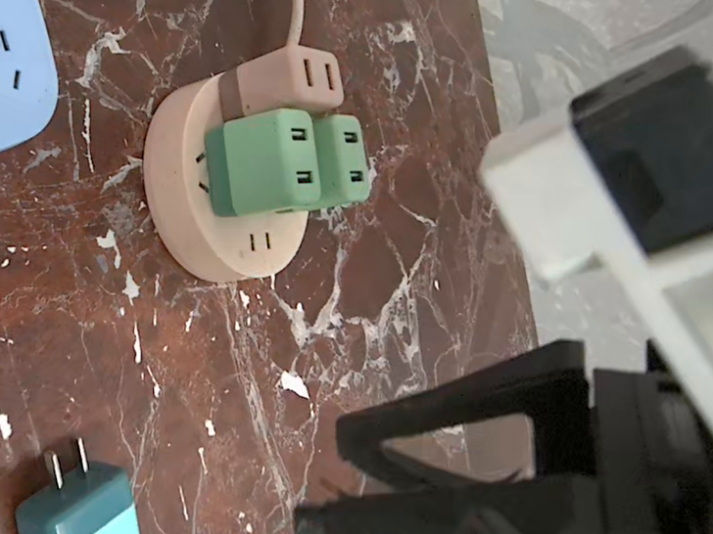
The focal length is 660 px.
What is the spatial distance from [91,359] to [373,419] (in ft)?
0.41

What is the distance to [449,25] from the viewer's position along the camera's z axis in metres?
0.66

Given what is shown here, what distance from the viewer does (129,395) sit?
0.29 m

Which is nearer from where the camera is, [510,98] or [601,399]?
[601,399]

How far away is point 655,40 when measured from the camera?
2.365 ft

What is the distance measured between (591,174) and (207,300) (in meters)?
0.23

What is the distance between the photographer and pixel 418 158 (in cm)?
57.3

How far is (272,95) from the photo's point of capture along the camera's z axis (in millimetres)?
302

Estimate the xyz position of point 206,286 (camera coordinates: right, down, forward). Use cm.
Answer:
(-7.9, 1.0, 34.3)

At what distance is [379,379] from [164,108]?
246 mm

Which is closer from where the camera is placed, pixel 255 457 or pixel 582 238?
pixel 582 238

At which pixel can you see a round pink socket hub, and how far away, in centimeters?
[215,249], 31.0 centimeters

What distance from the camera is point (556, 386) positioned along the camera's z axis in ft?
0.72

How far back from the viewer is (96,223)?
28.2 cm

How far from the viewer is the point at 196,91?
0.31 m

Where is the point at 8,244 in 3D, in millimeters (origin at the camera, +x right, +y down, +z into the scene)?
(-139, -6, 242)

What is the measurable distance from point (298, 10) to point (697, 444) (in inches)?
11.95

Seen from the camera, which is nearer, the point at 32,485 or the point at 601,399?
the point at 601,399
